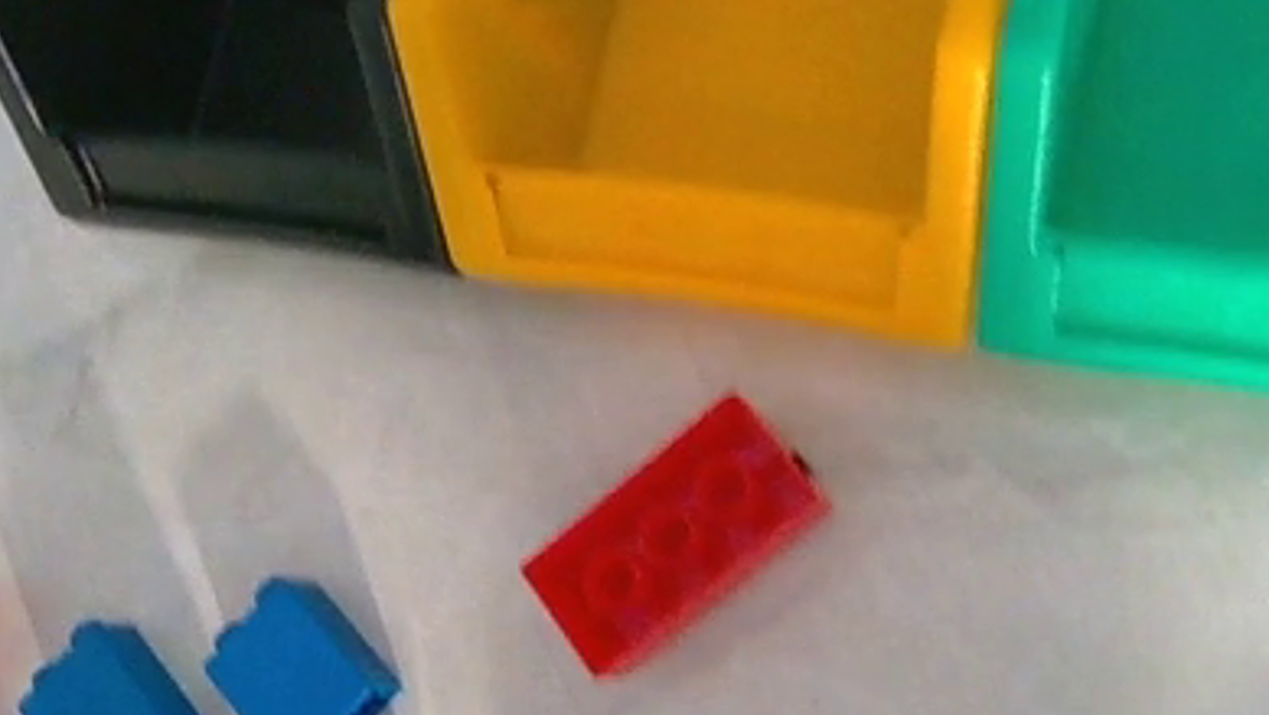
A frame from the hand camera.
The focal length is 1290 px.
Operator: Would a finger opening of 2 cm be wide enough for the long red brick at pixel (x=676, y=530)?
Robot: no
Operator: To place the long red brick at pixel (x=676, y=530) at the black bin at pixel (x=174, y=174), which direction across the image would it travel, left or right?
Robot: left
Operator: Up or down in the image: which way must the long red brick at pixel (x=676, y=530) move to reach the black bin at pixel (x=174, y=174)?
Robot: up
